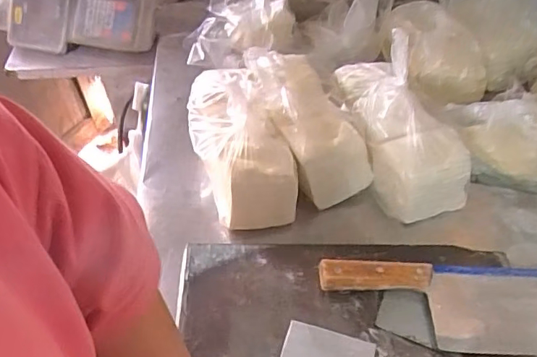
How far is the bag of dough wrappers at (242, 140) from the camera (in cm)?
61.5
